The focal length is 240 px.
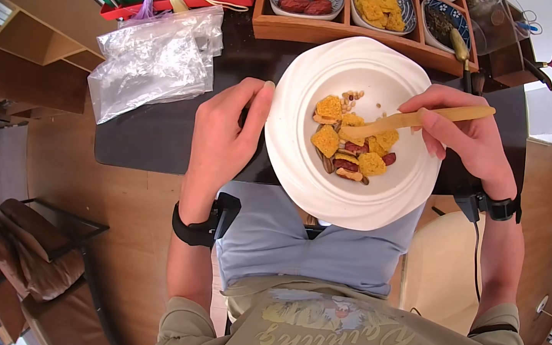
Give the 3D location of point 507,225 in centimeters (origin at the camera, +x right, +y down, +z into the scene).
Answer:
(29.0, 7.5, 18.8)

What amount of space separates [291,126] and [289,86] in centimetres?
4.2

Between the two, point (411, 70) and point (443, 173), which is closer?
point (411, 70)

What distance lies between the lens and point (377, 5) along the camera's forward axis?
0.232 metres

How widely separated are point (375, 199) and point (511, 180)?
0.174 meters

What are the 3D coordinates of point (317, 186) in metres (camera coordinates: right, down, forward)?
(0.043, 0.015, 0.246)

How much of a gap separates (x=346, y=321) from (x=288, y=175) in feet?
0.710

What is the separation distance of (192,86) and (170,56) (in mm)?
50

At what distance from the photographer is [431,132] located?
0.600 feet

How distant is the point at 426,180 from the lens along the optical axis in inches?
9.52

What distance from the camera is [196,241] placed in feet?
0.912

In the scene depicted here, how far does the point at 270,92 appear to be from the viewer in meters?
0.227

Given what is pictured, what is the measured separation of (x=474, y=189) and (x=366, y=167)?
0.151 meters

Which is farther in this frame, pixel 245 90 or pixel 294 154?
pixel 294 154

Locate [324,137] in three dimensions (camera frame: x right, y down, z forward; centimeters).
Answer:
(5.5, -4.0, 26.3)

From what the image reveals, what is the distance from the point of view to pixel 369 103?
10.58 inches

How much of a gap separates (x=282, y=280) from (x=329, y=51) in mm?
391

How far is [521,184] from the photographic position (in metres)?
0.295

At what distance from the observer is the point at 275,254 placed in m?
0.466

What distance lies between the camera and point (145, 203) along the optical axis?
103.3cm
